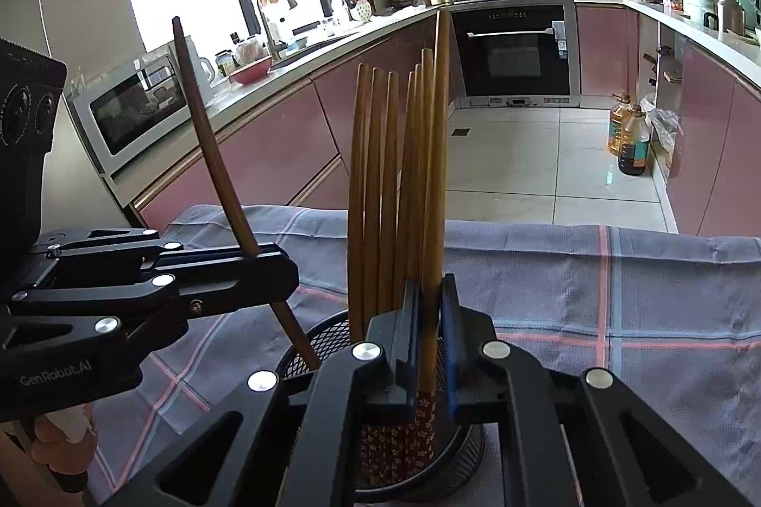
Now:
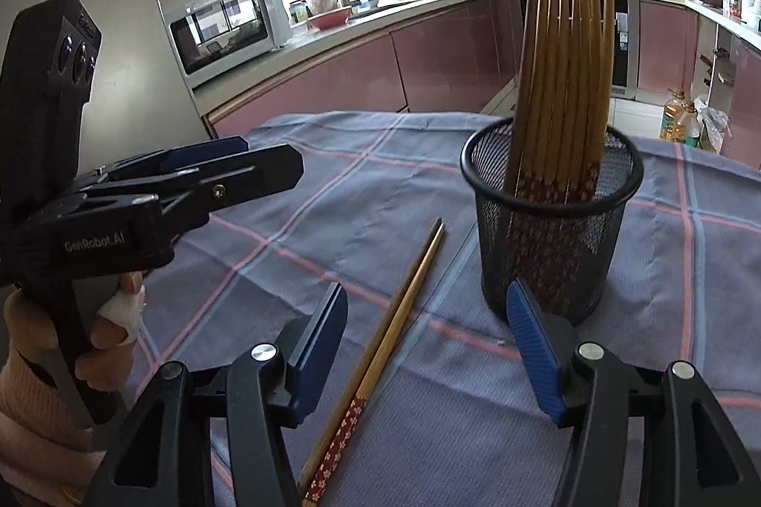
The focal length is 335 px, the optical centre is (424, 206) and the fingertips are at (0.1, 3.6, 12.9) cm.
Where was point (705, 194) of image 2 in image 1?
[634, 302]
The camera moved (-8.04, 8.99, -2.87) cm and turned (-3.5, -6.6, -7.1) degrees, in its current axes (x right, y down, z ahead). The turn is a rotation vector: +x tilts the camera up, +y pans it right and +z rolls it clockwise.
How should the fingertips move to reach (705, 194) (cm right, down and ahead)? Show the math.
Same point in image 1: (634, 302)
Lens distortion: too large to triangulate
Estimated depth ~ 21.8 cm
Right of the camera ~ 24.8 cm
Down from the camera ~ -1.1 cm
Offset = (right, down, depth) - fingertips = (24.8, -1.1, 21.8) - (0.1, 3.6, 12.9) = (24.7, -4.7, 8.9) cm
Between the fingers? no
